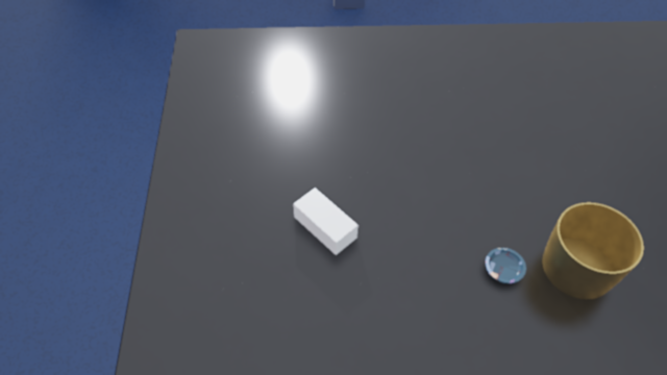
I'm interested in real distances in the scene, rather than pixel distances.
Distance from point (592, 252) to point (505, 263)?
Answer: 4.7 inches
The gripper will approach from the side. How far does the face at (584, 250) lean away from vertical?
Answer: 90 deg
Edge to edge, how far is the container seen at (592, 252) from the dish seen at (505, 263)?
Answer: 1.0 inches
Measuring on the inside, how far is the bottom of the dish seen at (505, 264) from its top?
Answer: 0.3 inches
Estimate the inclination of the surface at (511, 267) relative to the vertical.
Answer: 89 deg
